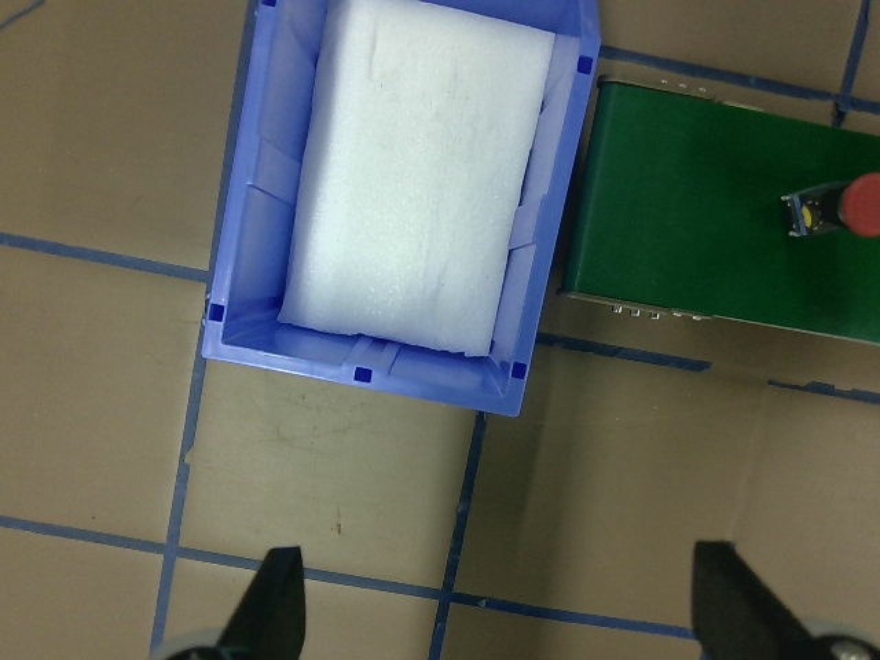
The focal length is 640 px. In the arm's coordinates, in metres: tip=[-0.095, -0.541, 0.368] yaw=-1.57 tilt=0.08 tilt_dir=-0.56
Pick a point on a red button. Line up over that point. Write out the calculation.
Red button: at (860, 205)
Spot straight below the gripper: (451, 407)
Gap right in the picture ≈ 0.258 m
Gap up in the picture ≈ 0.119 m
Picture right, in the arm's axes = (cos(yaw), sin(yaw)) = (cos(-1.57), sin(-1.57)) = (0.001, -1.000)
Picture up, in the arm's axes = (-sin(yaw), cos(yaw)) = (1.000, 0.001)
Move = gap right × picture right + gap up × picture up = 0.258 × (0.001, -1.000) + 0.119 × (1.000, 0.001) = (0.119, -0.258) m
New position = tip + move = (-0.095, -0.541) + (0.119, -0.258) = (0.024, -0.799) m
Length of the move = √(0.119² + (-0.258)²) = 0.284 m
Already lined up (within 0.02 m)? 0.284 ≥ 0.02, so no
